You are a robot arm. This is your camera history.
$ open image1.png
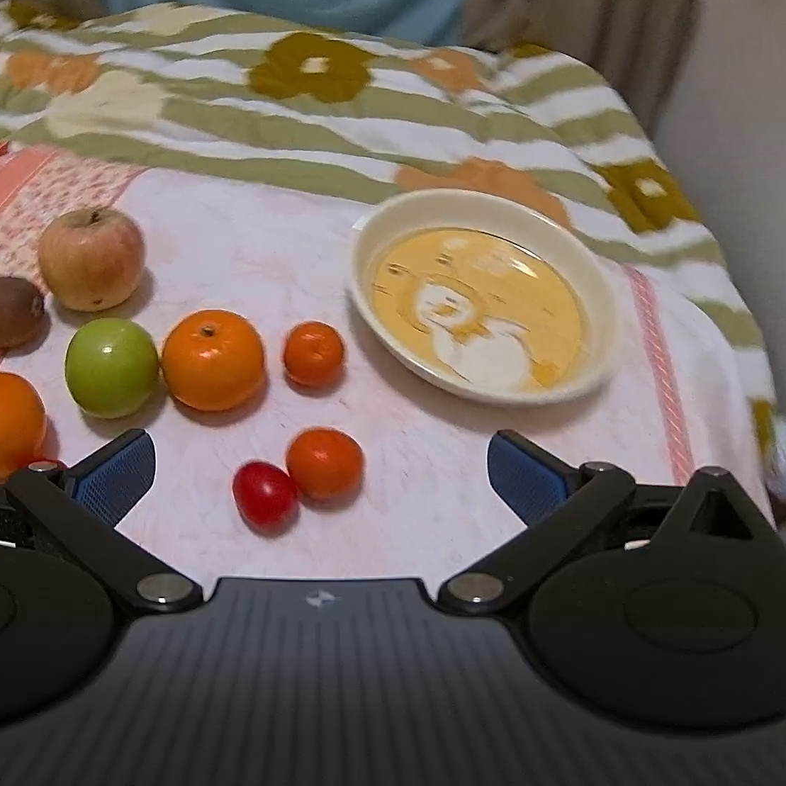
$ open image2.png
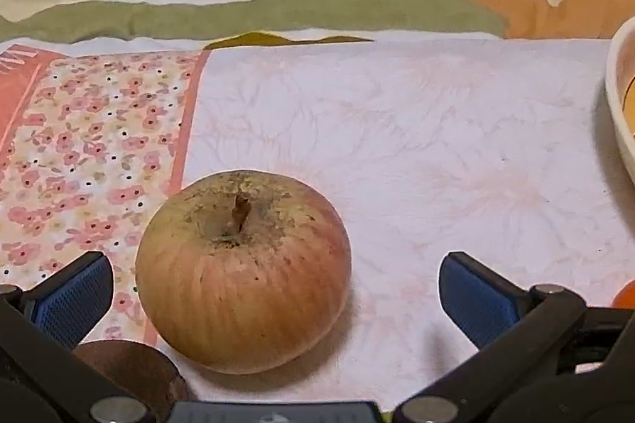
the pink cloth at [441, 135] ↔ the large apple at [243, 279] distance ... 14.2 centimetres.
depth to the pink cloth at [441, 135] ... 25.3 centimetres.
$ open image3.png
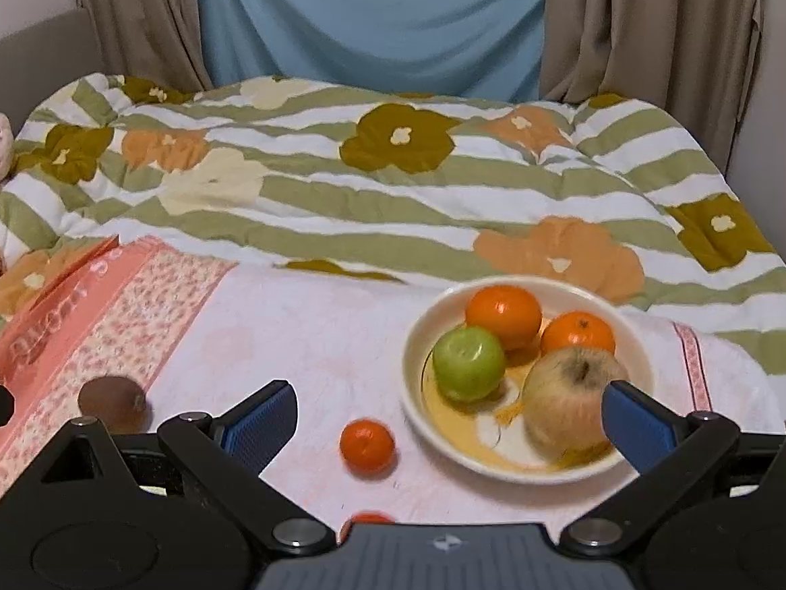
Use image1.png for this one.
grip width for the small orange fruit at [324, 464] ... 3.9 centimetres.
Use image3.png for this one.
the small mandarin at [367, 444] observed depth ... 31.0 centimetres.
